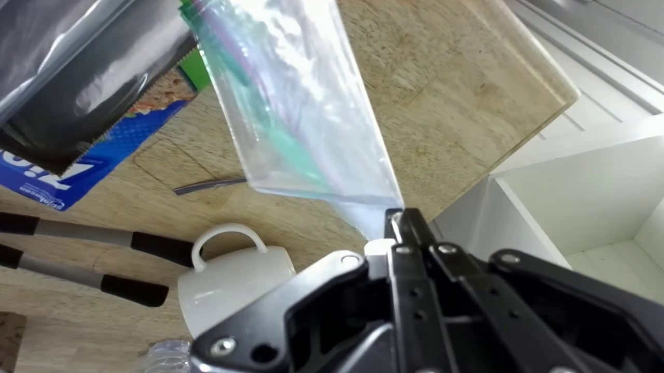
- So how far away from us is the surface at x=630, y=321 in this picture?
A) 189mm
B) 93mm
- B
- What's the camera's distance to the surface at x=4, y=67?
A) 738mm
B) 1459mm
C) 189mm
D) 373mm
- C
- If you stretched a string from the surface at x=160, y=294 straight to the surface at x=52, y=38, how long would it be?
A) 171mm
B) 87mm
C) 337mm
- C
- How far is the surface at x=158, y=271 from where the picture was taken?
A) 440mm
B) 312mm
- A
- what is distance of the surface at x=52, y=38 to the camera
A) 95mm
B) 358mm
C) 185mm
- C
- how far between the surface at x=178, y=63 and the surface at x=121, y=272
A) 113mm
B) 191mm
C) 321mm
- C
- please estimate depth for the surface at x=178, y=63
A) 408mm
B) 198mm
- B
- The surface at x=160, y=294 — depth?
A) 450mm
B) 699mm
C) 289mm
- A
